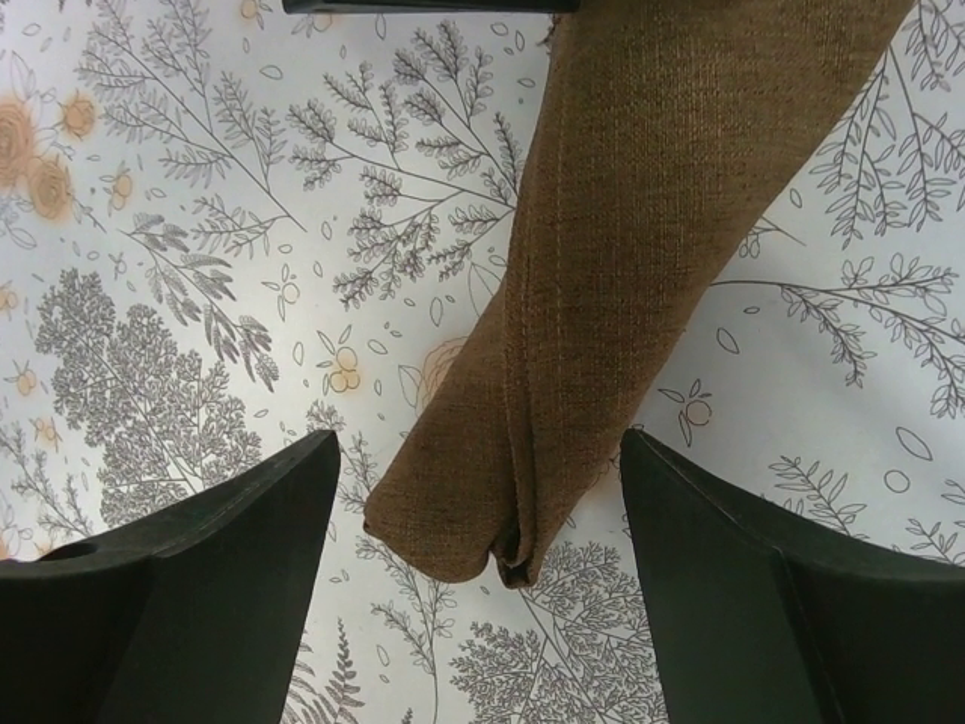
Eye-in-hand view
What is the forward (approach-axis) distance from the jaw tips to the dark brown napkin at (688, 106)?
=> 6.2 cm
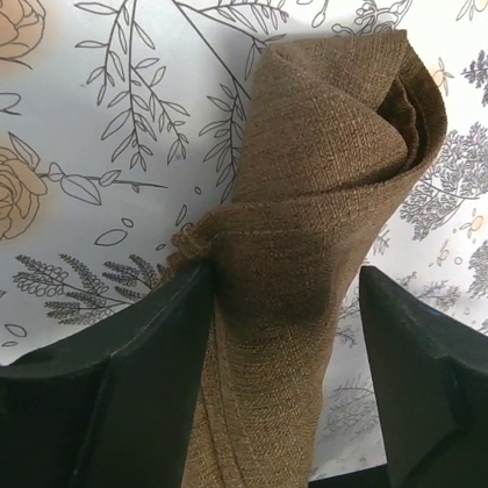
What is the forward (approach-axis) distance from the jaw tips to the napkin at (347, 121)?
=> 1.4 cm
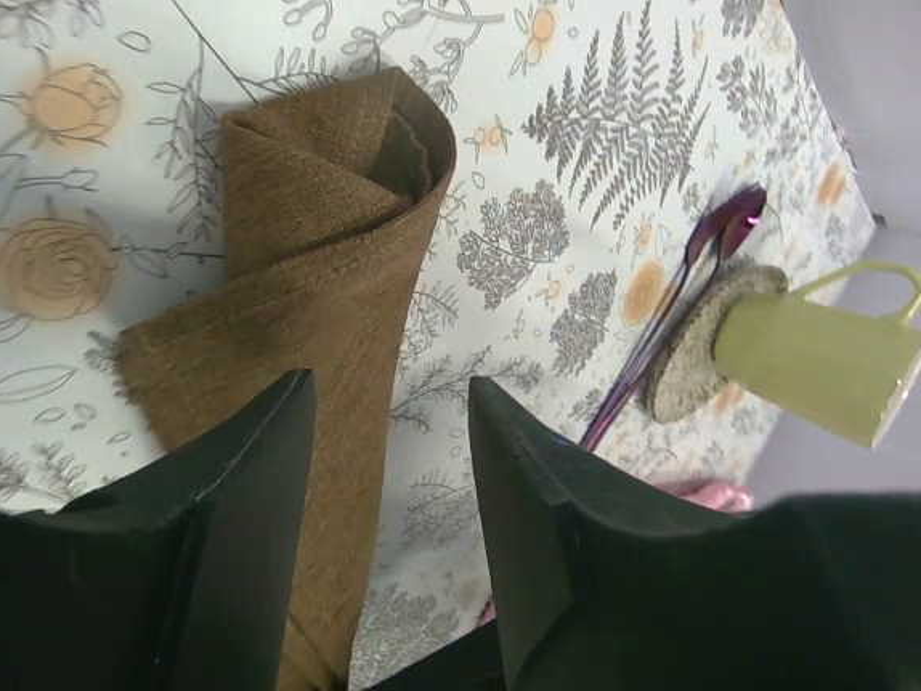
What is the forward (approach-axis) distance from the jaw tips to the dark brown napkin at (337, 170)?
=> 5.8 cm
